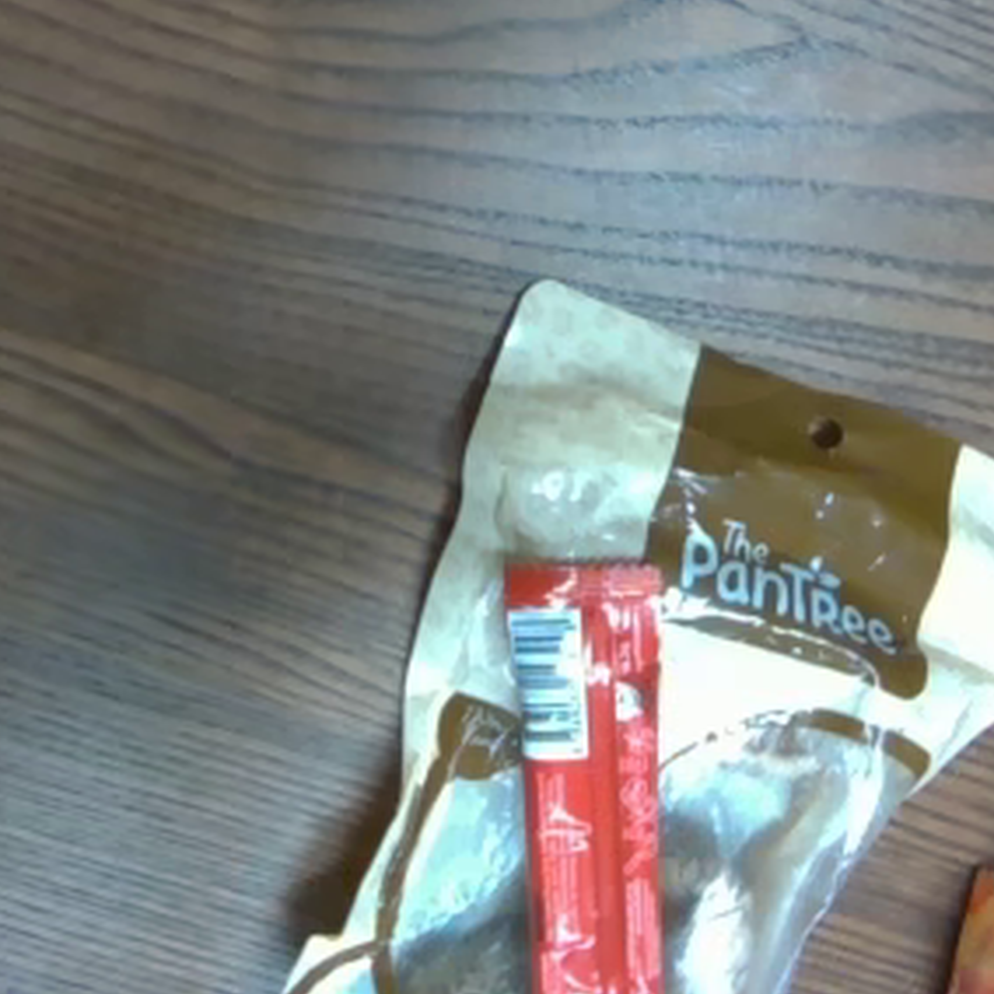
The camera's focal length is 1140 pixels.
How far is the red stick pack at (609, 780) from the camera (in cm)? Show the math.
True span ≈ 2.7 cm
Edge pixels: (530, 780), (656, 780)
Span in pixels = 656 - 530 = 126 px
Depth = focal length · true span / span in pixels = 1140 · 2.7 / 126 = 24.4 cm
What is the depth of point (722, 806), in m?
0.258
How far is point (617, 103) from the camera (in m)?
0.257
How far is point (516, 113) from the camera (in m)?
0.256
